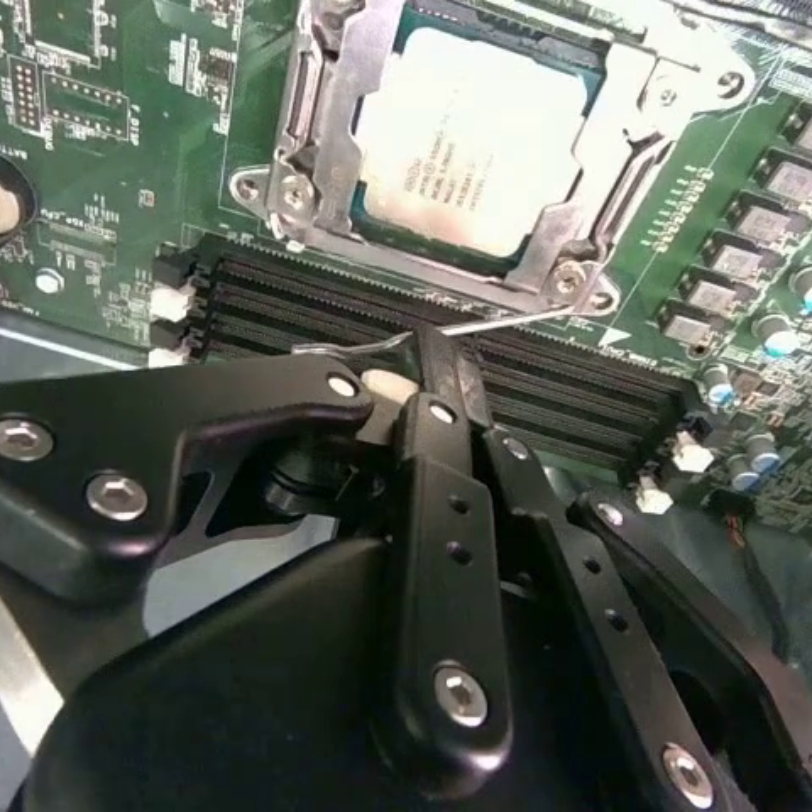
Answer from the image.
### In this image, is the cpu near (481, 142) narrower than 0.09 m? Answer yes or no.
Yes

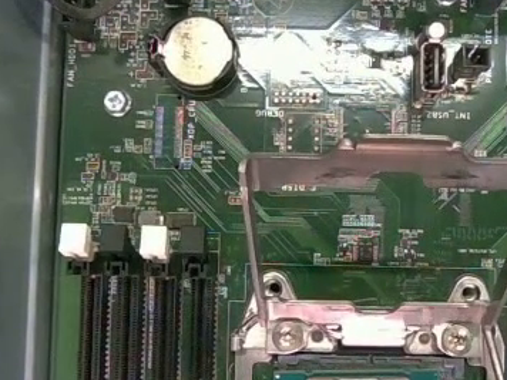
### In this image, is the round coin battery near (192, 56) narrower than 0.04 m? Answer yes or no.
Yes

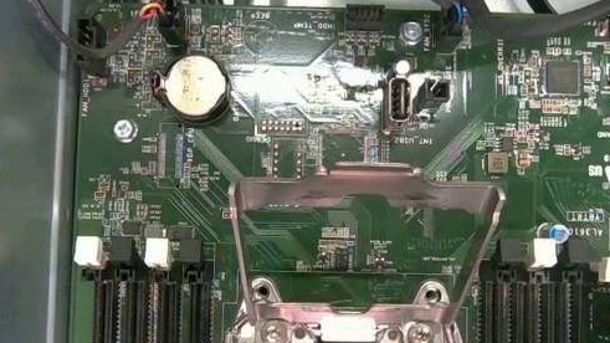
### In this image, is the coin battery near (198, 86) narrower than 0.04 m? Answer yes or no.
Yes

